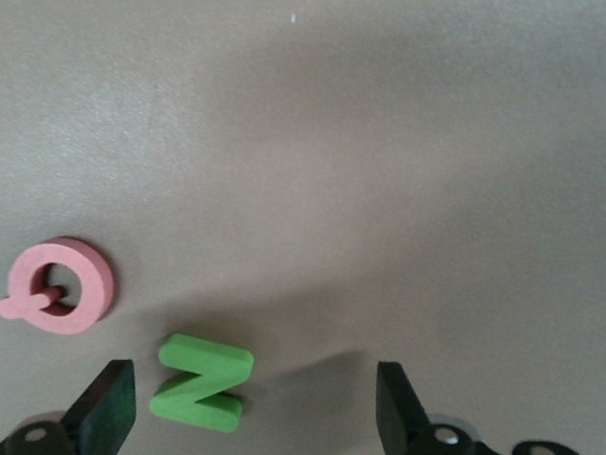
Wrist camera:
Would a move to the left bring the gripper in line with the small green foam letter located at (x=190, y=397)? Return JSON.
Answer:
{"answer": true}
